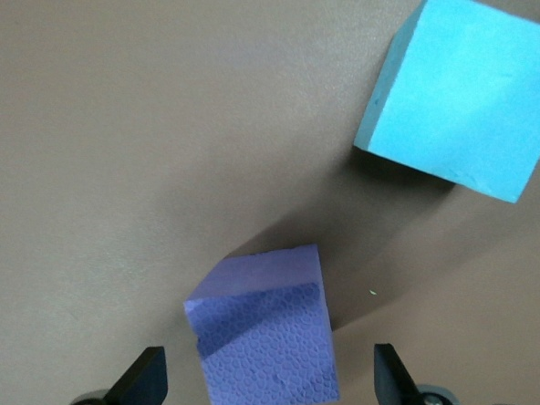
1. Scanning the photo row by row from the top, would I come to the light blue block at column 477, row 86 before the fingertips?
Yes.
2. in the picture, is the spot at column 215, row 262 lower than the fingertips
No.
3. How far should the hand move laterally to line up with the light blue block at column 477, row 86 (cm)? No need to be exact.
Probably 7 cm right.
